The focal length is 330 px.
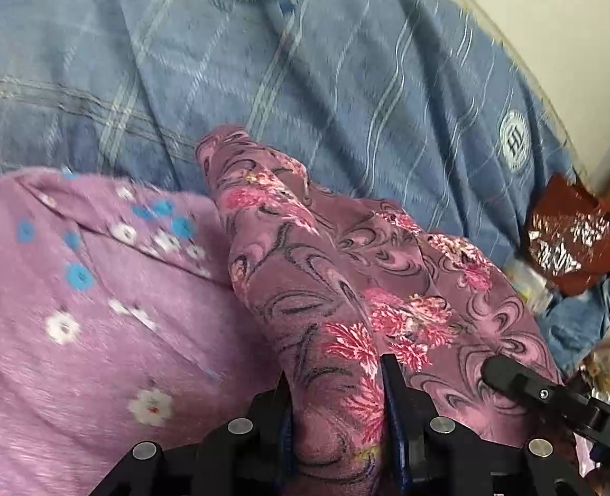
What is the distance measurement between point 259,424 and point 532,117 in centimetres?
75.1

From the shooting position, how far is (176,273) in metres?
0.265

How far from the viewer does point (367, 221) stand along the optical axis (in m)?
0.244

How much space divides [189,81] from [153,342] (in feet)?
0.828

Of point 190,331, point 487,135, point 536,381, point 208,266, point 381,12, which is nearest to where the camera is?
point 536,381

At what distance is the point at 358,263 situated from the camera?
21.6 cm

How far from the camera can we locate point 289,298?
0.116m

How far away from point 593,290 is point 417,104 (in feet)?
2.073

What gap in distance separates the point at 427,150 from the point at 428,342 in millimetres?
337

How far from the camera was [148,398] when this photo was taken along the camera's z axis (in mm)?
167

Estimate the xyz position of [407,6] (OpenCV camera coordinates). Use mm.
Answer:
(124, -332, 342)

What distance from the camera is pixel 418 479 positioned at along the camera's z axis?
0.059 metres

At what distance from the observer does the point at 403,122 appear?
0.406 metres

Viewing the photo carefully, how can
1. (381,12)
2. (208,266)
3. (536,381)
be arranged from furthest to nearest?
(381,12), (208,266), (536,381)

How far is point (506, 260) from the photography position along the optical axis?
2.101 ft

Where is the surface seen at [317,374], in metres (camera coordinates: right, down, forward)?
(0.003, 0.038, 0.096)

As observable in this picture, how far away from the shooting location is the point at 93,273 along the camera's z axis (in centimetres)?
21.2

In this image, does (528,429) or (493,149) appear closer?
(528,429)

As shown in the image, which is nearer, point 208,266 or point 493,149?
point 208,266

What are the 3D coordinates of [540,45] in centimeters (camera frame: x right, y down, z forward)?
(66.0, -63.4, 64.9)

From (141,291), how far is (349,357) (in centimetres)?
19.3

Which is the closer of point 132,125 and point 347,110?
point 132,125

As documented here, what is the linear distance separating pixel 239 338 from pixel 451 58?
442 millimetres
